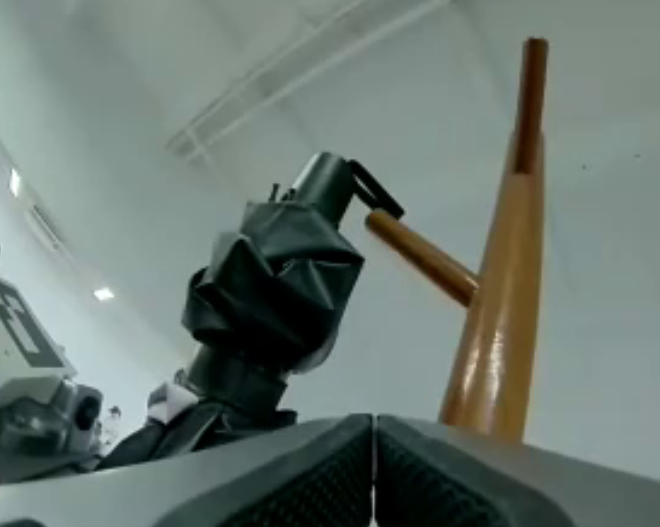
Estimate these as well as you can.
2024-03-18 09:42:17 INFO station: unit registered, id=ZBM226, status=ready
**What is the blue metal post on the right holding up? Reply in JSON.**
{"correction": "The post on the right is brown and looks like wood, not blue metal, and nothing is seen resting on it."}

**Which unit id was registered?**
The registered unit id is ZBM226.

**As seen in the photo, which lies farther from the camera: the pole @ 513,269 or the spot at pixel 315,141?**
It would be the spot at pixel 315,141.

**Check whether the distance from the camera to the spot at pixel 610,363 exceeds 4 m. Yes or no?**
No

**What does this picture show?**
Looking up past a gripper's dark jaws, it shows a glossy brown post with a side peg, a black-wrapped upright device, and a pale ceiling with small lights.

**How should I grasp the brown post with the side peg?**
Around its main shaft, avoiding the peg.

